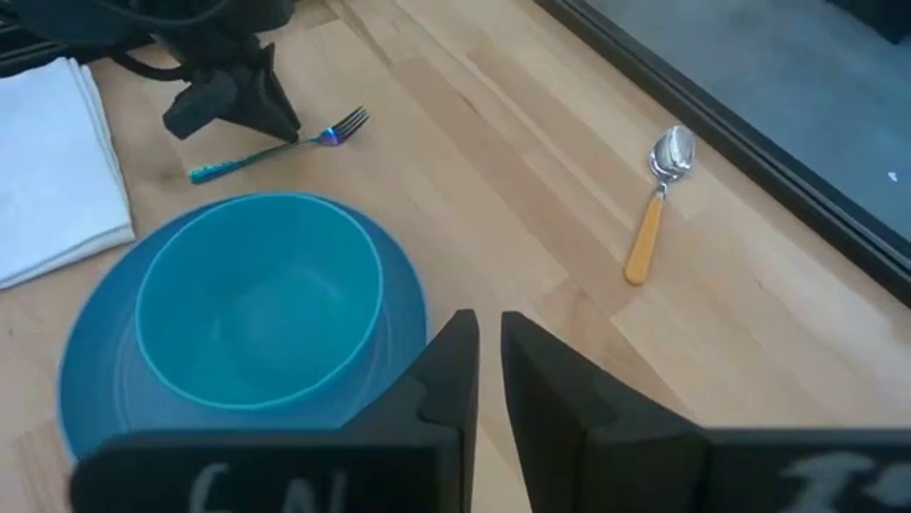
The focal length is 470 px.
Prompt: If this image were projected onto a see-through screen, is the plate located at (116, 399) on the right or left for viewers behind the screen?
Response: Right.

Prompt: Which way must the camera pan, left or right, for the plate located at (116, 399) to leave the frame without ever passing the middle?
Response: Right.

